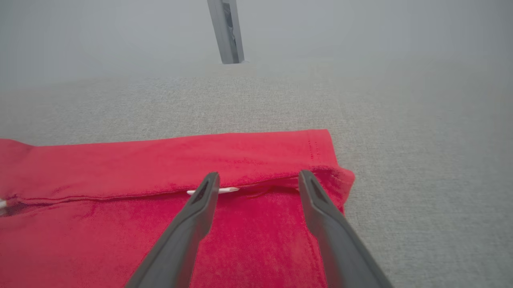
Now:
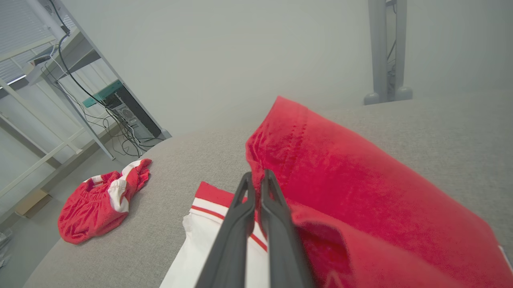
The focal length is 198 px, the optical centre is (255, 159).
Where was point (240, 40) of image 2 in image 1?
out of view
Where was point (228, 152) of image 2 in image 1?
[36, 107]
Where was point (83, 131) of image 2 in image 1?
out of view
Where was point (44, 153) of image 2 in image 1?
out of view
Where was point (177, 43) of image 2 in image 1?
out of view
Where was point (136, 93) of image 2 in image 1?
out of view
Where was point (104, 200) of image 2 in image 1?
out of view
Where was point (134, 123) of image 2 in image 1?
out of view
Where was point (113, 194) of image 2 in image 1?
out of view
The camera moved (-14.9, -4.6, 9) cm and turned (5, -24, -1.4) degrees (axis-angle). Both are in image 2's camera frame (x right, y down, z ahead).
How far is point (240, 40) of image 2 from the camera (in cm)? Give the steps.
Same point in image 1: out of view, so can't triangulate
Depth ≈ 56.0 cm
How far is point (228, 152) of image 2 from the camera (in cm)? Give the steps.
Same point in image 1: (36, 107)
Lens distortion: too large to triangulate
Depth ≈ 33.4 cm
